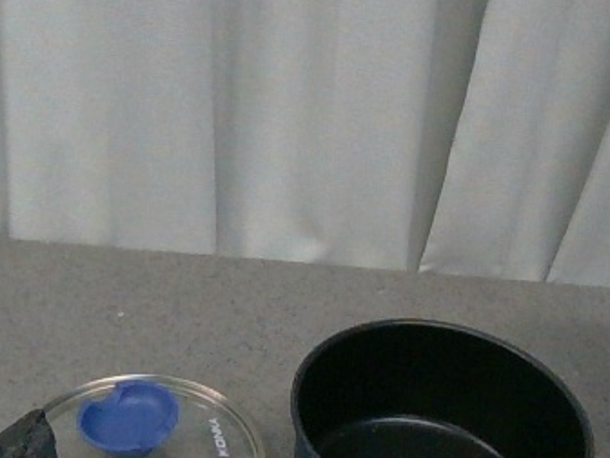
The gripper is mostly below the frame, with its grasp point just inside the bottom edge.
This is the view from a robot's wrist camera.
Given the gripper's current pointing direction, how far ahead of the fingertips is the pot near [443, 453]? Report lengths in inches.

around 11.9 inches

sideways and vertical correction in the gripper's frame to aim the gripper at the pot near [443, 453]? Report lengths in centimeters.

right 10.1 centimeters and down 27.2 centimeters

